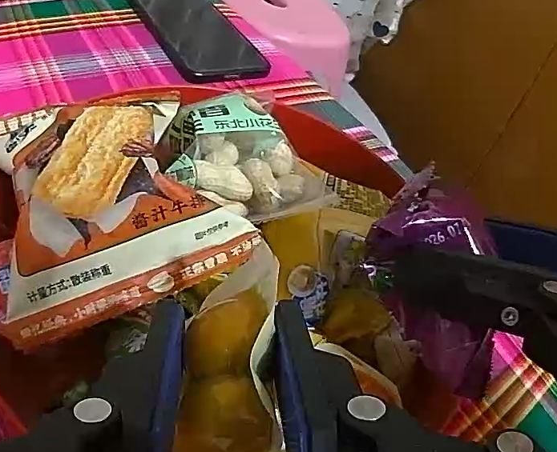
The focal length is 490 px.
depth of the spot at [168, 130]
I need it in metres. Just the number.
0.202

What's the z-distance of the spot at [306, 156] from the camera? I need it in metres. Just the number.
0.277

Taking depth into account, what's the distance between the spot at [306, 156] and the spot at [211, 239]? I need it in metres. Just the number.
0.128

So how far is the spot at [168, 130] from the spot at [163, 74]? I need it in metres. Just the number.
0.172

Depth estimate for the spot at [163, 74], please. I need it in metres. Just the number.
0.352

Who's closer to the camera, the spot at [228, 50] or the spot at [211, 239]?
spot at [211, 239]

